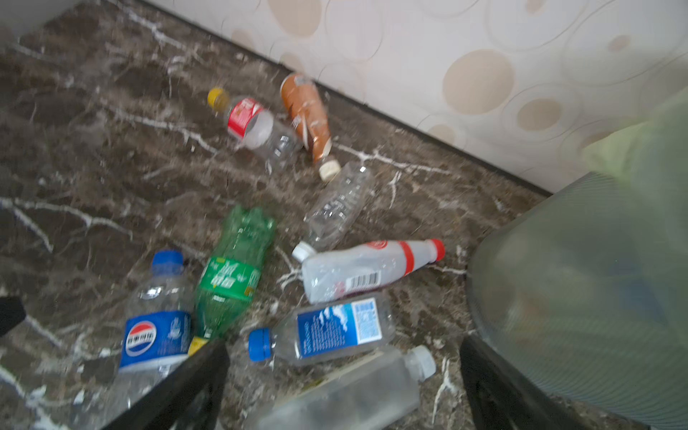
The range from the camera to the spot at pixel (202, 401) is 8 centimeters.
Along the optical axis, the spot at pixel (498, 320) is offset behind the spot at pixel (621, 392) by 11 centimeters.
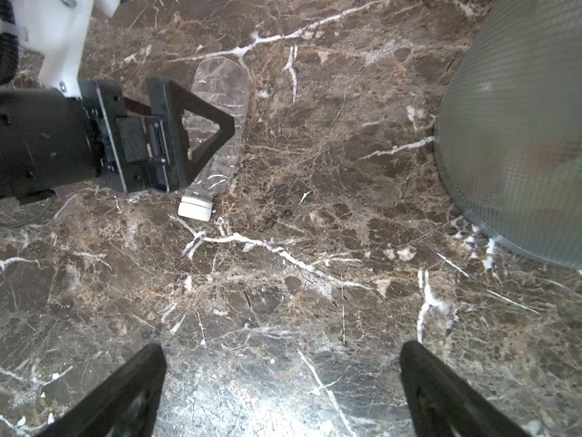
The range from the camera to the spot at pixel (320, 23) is 29 centimeters.
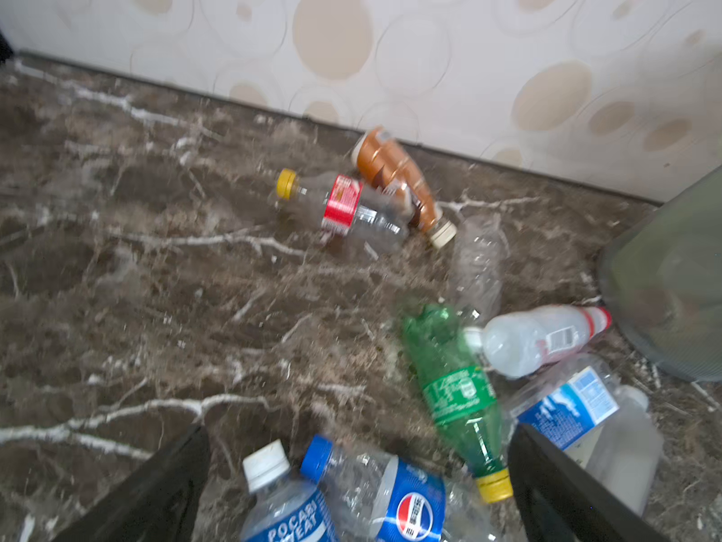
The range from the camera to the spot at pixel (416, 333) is 30 centimeters.
